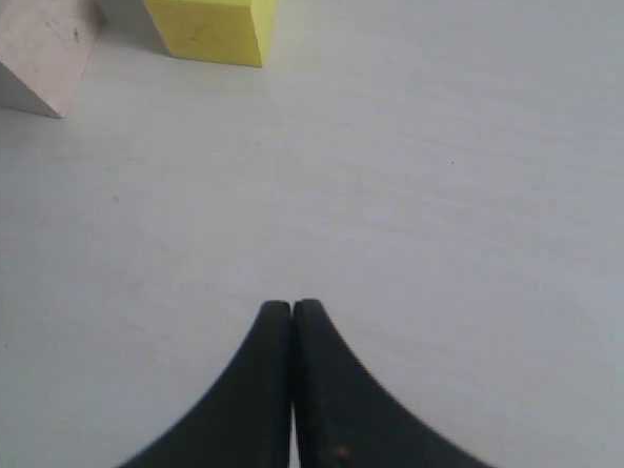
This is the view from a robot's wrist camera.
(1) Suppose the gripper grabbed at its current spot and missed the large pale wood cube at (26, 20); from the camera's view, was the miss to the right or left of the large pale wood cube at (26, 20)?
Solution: right
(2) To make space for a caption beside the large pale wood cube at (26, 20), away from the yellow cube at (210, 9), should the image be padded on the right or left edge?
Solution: left
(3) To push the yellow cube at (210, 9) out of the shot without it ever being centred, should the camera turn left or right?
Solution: right
